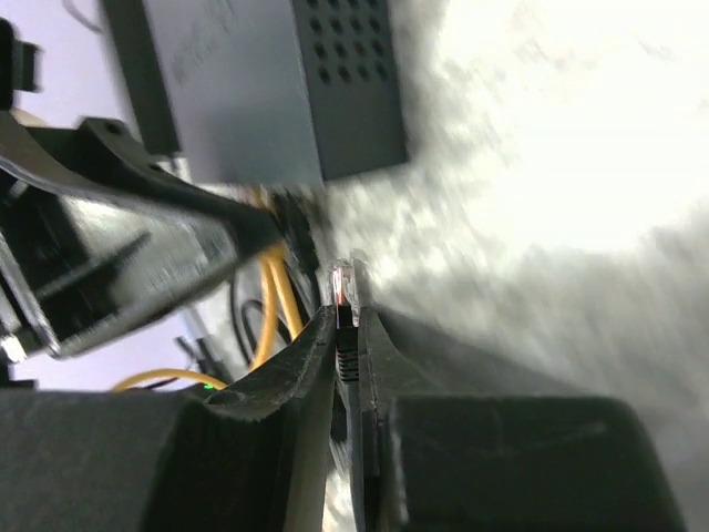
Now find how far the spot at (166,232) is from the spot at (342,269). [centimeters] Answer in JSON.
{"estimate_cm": 6}
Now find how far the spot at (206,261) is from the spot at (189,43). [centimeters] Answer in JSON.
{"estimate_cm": 8}
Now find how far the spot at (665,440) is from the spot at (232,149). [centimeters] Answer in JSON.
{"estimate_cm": 14}
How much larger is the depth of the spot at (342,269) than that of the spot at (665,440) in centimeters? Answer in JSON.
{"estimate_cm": 8}
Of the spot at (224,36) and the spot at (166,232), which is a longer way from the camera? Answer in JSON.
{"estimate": "spot at (166,232)"}
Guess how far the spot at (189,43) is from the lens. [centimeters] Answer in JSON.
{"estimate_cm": 16}
